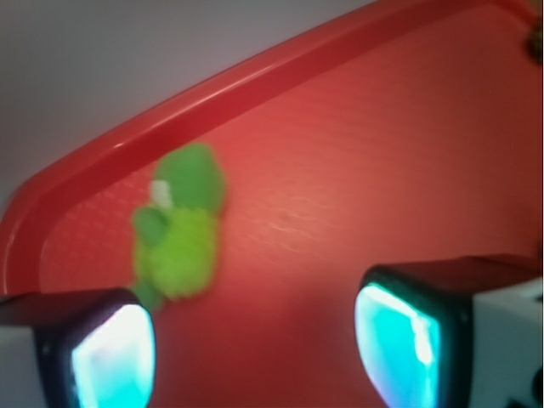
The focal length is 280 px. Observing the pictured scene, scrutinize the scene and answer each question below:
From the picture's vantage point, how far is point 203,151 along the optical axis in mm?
116

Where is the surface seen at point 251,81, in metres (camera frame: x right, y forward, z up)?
(-0.004, 0.144, 0.066)

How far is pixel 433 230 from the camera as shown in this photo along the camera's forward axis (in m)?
0.141

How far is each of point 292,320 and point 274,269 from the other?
26 mm

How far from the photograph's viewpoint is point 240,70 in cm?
14.3

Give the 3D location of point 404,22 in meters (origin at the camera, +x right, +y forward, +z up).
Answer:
(0.087, 0.157, 0.111)

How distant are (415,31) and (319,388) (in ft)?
0.683

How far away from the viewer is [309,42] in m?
0.146

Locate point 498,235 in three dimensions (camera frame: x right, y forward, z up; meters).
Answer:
(0.129, 0.141, -0.015)

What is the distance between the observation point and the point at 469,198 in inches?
5.67

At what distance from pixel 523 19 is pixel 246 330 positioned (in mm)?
275

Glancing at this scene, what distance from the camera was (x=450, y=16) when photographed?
0.164m

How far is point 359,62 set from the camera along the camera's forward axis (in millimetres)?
158

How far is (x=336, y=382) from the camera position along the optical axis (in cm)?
12.9

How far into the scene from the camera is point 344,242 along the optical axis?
14.0cm

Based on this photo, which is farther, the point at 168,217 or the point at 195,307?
the point at 195,307

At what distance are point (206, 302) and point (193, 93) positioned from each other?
0.343 feet

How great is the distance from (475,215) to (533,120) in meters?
0.079

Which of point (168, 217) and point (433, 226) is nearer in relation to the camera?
point (168, 217)

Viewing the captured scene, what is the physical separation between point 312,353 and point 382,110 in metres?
0.133
